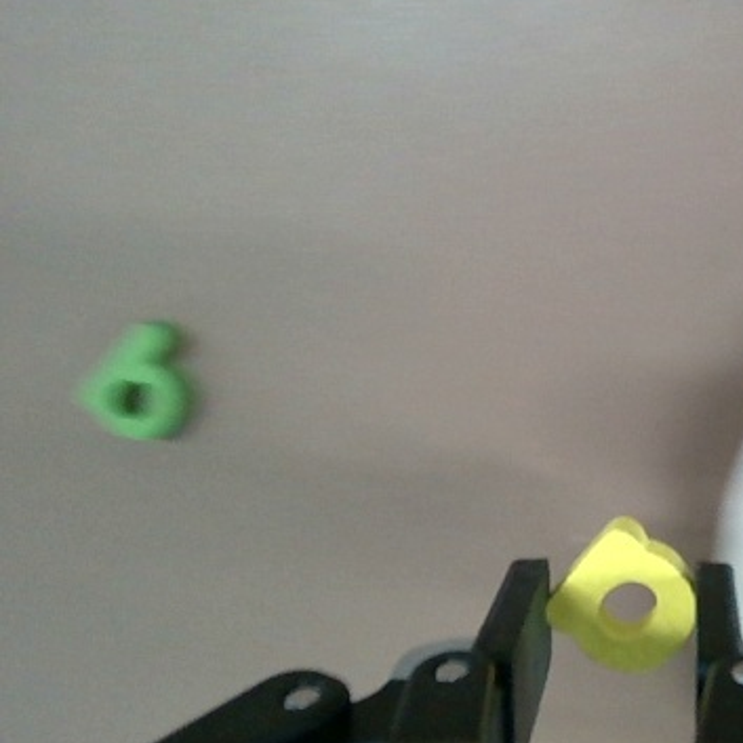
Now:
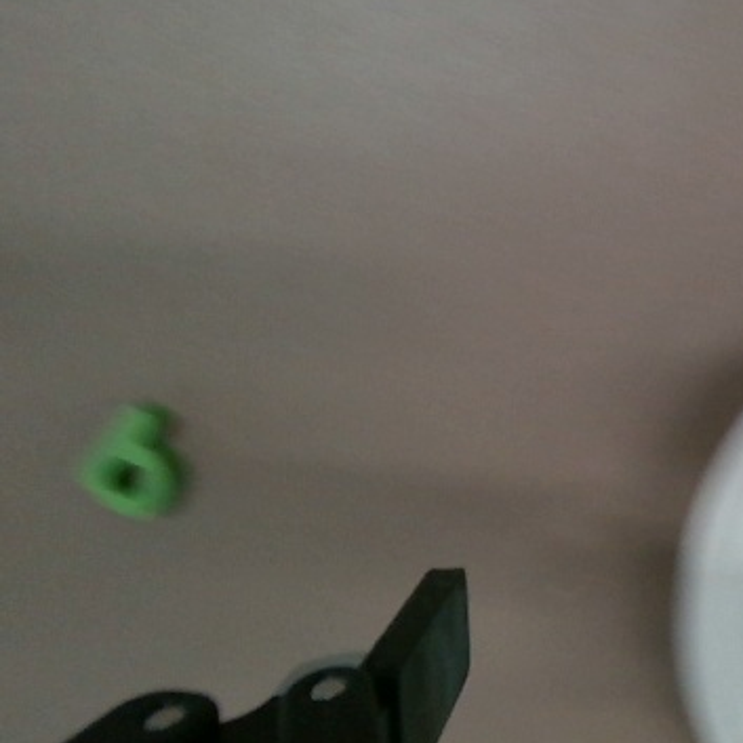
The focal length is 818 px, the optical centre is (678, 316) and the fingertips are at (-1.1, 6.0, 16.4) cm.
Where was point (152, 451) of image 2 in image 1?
[161, 369]
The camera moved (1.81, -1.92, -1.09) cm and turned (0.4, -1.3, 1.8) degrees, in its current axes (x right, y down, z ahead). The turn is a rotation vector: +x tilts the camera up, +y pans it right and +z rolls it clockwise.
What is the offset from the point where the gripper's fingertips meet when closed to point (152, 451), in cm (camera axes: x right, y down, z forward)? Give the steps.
Match in image 1: (161, 369)
Lens distortion: small
Without the rotation = (161, 369) rotated by (-0.4, 1.3, -1.8) degrees = (188, 390)
Parallax in y = 390 - 451 = -61 px
Pixels from centre = 390 - 316 = 74 px
Depth = (focal length * move down - pixels from centre * move ahead) / parallax = (818 * (-1.92) - 74 * (-1.09)) / (-61) = (-1570.56 - (-80.66)) / (-61) = -1489.9 / (-61) = 24.4 cm
Right of the camera ≈ -15.9 cm
Down from the camera ≈ 4.1 cm
From the fingertips = (right, down, depth) - fingertips = (-15.9, 4.1, 24.4) - (-1.1, 6.0, 16.4) = (-14.8, -1.9, 8.0) cm
Between the fingers? no
